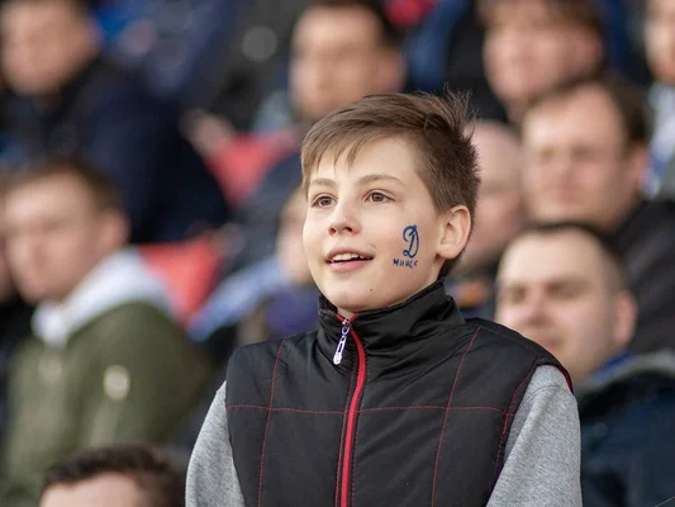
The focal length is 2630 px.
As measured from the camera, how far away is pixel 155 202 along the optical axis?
1274cm

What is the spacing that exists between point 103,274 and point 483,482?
549 cm

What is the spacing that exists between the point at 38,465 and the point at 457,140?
4.71 m

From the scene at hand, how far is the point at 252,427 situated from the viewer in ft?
14.9

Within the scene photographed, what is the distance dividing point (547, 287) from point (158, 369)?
6.22ft

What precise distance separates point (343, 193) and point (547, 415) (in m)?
0.53

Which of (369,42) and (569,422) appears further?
(369,42)

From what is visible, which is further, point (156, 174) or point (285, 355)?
point (156, 174)

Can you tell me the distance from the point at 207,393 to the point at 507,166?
1.49 m

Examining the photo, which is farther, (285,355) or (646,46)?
(646,46)

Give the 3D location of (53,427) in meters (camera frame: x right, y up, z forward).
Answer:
(-0.98, -0.60, 9.11)

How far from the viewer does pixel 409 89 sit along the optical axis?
12507 mm

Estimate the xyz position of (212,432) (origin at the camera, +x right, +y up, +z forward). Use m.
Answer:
(-0.22, -0.31, 4.62)

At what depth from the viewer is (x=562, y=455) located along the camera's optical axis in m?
4.27

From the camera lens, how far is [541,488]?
423cm

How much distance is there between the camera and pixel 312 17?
12211mm

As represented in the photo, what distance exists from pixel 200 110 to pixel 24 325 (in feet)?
15.2

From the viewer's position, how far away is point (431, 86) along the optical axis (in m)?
12.8

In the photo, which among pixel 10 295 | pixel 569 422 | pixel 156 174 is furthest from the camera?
pixel 156 174

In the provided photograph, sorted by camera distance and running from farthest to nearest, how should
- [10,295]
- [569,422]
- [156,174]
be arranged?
[156,174] → [10,295] → [569,422]

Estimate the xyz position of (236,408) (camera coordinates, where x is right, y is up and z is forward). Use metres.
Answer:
(-0.18, -0.27, 4.59)

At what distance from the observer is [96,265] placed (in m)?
10.0

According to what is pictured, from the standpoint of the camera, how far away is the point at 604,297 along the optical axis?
7.76 m
